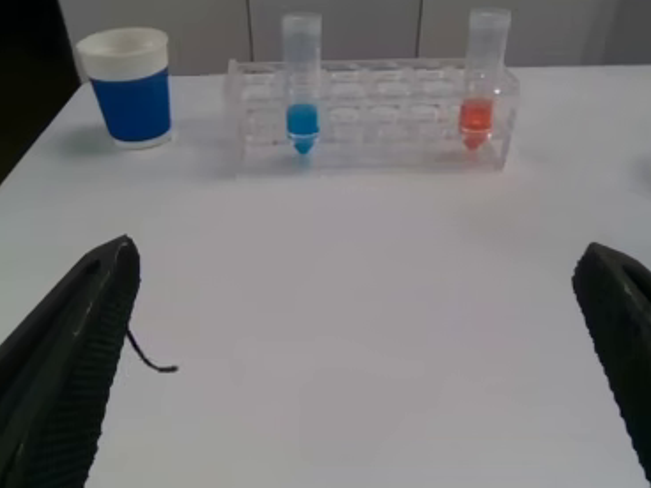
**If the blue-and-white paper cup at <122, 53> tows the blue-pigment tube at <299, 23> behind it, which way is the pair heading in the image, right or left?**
Left

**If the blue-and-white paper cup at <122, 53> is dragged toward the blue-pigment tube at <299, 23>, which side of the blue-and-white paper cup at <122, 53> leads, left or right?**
Right

